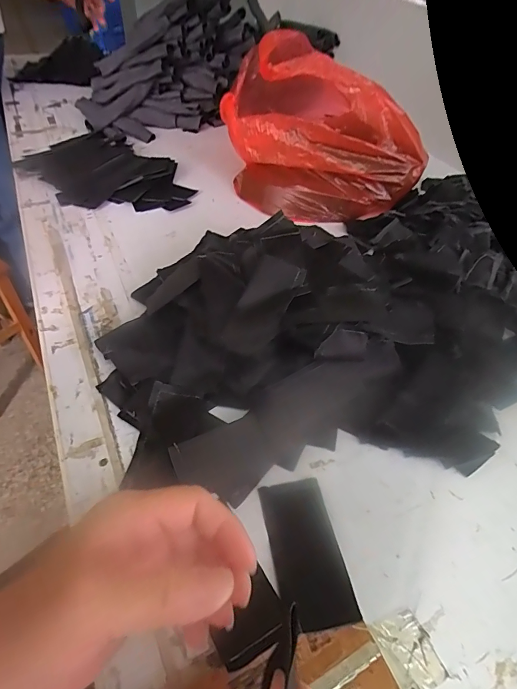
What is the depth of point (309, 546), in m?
0.322
